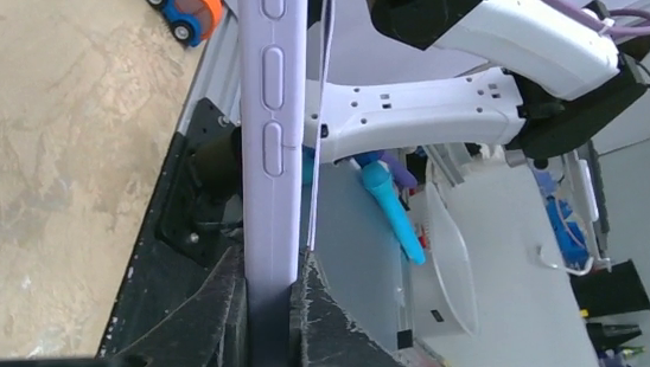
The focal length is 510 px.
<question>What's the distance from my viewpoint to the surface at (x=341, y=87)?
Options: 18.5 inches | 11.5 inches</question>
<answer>18.5 inches</answer>
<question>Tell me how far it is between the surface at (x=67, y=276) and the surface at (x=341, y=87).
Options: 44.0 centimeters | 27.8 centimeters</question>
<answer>27.8 centimeters</answer>
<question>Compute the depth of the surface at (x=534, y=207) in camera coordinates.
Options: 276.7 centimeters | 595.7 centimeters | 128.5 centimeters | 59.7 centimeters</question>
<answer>276.7 centimeters</answer>
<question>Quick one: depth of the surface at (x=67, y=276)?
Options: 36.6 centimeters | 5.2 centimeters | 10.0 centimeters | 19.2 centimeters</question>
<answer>36.6 centimeters</answer>
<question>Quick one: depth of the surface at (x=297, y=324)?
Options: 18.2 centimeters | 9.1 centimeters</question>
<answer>9.1 centimeters</answer>
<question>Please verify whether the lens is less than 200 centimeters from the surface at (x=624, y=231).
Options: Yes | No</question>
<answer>No</answer>
